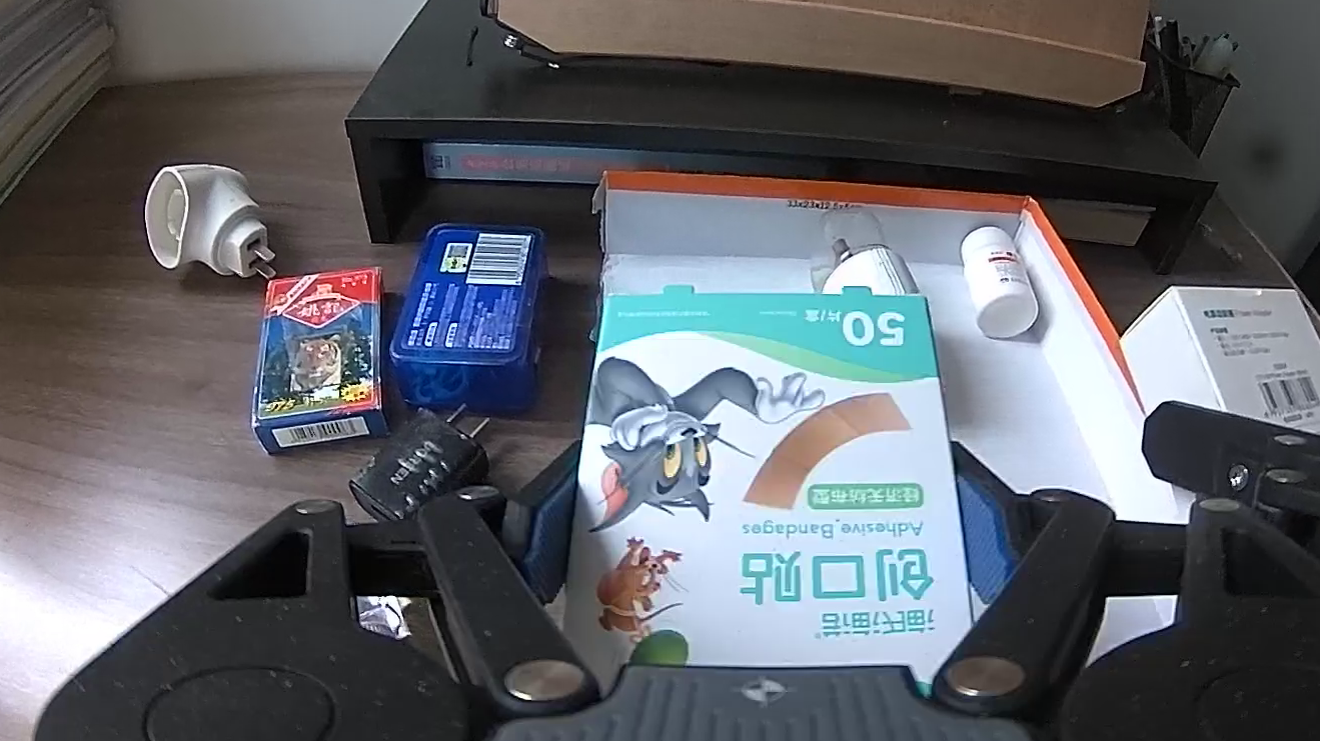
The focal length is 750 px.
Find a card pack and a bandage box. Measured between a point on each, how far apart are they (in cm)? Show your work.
Card pack: pixel (321, 364), depth ≈ 27.2 cm
Bandage box: pixel (762, 484), depth ≈ 12.4 cm
Gap across the image ≈ 18.6 cm
Depth gap = 27.2 - 12.4 = 14.8 cm
Distance = √(gap across the image² + depth gap²) = √(18.6² + 14.8²) = 23.8 cm
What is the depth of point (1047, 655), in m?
0.06
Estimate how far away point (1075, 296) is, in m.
0.34
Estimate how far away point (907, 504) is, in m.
0.12
